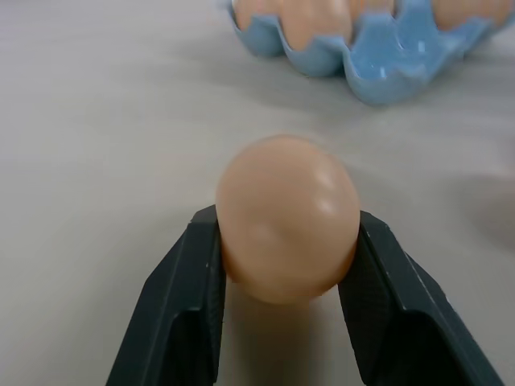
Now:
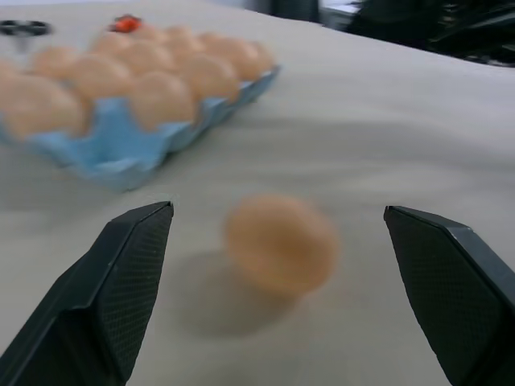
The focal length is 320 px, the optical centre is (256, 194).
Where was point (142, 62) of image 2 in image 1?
out of view
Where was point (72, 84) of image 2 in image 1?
out of view
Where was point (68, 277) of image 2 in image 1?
on the gripper
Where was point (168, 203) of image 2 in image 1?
on the gripper
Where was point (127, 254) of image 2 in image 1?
on the gripper
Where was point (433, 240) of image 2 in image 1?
on the gripper
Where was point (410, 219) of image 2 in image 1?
on the gripper
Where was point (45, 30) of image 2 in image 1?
out of view
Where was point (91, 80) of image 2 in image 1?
out of view
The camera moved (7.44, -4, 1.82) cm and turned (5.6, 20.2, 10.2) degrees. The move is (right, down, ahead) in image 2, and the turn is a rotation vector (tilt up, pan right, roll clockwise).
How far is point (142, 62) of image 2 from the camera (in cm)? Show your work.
In image 1: out of view, so can't triangulate
Depth ≈ 22.9 cm
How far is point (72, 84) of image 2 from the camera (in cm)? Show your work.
In image 1: out of view, so can't triangulate
Depth ≈ 19.6 cm
